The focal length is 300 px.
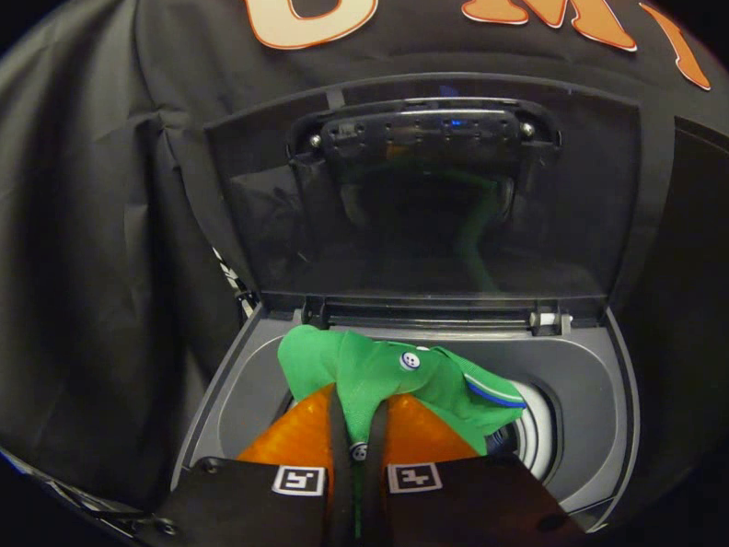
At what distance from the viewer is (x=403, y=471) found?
0.070 m

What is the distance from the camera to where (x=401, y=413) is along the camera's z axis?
0.115 m

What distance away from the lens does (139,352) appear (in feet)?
1.982

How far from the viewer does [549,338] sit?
0.213 meters

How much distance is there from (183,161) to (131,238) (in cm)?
24.0

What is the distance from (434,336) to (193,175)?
0.678 metres

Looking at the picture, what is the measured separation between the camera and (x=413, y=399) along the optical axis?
0.127 metres

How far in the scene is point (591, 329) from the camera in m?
0.211

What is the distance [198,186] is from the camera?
2.060 feet

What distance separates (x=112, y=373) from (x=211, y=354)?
1.296 feet

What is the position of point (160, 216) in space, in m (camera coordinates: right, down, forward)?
(-0.497, -0.156, 0.605)

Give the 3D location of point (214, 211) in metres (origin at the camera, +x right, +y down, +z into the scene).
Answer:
(-0.377, -0.179, 0.682)

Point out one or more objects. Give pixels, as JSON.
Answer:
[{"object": "green shirt", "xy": [397, 379]}, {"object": "washing machine", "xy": [588, 422]}, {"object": "upright lid", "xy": [276, 199]}]

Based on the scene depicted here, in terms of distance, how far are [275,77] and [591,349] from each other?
712mm

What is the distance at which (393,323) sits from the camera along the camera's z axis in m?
0.257

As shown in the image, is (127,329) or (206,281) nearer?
(127,329)

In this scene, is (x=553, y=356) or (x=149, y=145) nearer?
(x=553, y=356)

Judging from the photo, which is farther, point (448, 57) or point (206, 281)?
point (206, 281)
